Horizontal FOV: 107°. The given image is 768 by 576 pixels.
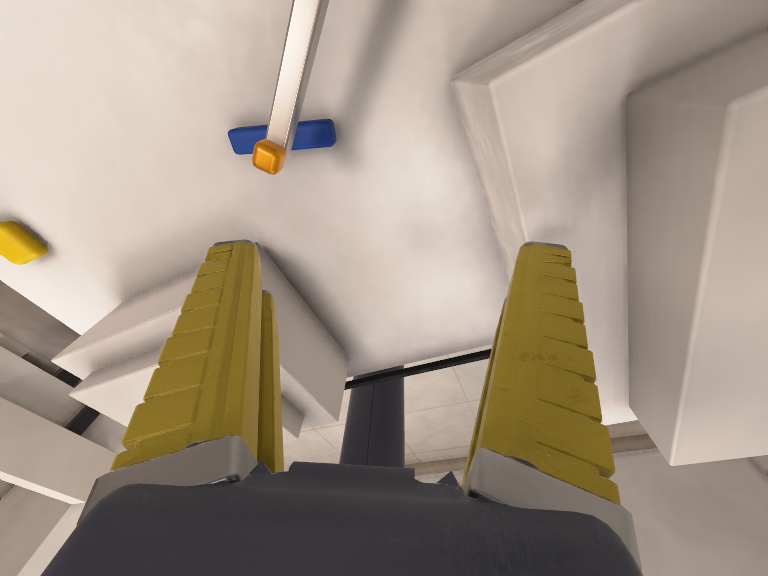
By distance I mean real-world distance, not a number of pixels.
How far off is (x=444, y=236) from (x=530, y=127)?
6.96 inches

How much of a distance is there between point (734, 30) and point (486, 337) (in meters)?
0.33

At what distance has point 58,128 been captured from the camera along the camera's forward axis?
261 mm

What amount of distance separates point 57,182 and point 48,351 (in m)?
2.37

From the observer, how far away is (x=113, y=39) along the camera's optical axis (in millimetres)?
221

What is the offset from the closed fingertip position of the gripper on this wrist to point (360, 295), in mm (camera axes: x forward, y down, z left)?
(214, 15, 31)

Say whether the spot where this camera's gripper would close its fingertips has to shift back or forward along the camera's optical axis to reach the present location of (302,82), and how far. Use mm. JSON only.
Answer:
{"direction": "forward", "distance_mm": 27}

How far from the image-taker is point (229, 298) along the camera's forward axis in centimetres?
9.8

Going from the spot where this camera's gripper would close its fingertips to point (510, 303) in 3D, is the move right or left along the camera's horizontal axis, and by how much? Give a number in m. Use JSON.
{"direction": "right", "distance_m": 0.042}

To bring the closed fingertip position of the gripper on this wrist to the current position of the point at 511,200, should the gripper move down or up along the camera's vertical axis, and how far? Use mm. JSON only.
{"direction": "up", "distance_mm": 45}

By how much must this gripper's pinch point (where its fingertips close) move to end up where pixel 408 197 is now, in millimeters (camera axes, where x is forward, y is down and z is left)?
(136, -85, -24)

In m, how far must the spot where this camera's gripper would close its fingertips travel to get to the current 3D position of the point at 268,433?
0.09

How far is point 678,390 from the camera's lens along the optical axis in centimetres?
16.5

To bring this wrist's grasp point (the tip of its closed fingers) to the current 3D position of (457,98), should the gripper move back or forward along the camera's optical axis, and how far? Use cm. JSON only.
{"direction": "forward", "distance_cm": 6.9}

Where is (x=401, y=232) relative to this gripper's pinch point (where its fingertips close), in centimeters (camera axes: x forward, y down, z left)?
(16.0, -5.4, -1.8)

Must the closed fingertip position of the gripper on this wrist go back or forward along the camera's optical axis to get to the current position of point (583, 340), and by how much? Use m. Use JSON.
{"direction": "back", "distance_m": 0.068}

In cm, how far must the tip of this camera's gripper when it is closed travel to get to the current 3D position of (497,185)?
10.5

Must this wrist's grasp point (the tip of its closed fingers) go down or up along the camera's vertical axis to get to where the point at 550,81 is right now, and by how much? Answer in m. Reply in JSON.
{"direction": "up", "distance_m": 0.082}

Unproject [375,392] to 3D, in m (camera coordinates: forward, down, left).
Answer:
(0.711, 0.262, 0.021)

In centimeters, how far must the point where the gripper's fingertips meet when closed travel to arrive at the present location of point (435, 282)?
20.6
